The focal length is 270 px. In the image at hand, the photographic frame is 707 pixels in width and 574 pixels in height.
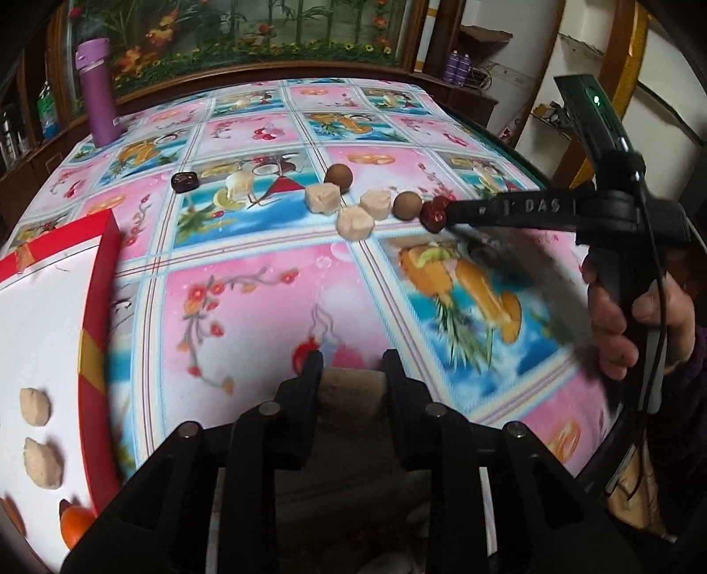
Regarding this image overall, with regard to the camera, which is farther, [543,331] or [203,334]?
[543,331]

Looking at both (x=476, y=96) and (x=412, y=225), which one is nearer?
(x=412, y=225)

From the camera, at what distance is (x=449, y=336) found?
147 millimetres

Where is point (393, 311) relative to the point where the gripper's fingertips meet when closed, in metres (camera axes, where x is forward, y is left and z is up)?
(0.022, -0.024, 0.023)

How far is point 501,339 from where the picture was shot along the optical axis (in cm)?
15.0

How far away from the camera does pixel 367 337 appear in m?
0.141

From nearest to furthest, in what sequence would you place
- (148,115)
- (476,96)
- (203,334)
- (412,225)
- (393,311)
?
(203,334) → (393,311) → (412,225) → (148,115) → (476,96)

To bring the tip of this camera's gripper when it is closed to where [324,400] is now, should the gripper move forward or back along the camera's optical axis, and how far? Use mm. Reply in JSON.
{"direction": "back", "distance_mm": 32}

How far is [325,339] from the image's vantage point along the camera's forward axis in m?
0.137

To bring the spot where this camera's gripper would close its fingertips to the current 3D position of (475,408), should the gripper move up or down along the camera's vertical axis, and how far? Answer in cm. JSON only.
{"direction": "down", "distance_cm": 2.6}

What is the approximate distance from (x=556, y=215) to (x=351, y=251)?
0.126 meters

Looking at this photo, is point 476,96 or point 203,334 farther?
point 476,96

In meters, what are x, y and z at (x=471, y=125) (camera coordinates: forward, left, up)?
(0.445, -0.250, 0.343)

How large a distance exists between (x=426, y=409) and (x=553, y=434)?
11.0 centimetres

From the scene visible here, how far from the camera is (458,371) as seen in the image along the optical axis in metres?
0.134

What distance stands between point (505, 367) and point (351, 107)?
0.446 meters

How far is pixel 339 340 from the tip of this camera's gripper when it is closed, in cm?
1.3

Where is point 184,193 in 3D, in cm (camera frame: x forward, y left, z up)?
(19.8, 14.7, 8.7)

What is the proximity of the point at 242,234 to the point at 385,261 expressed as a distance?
0.099m

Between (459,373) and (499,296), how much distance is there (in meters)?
0.073

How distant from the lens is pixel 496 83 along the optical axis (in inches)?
44.01

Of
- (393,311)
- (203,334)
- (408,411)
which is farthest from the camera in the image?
(393,311)

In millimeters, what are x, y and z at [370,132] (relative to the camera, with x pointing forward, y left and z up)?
(318, -27, 211)

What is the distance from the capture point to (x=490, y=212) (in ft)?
0.518

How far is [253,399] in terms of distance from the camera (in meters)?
0.113

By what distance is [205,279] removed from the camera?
0.148 metres

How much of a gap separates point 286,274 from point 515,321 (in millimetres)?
153
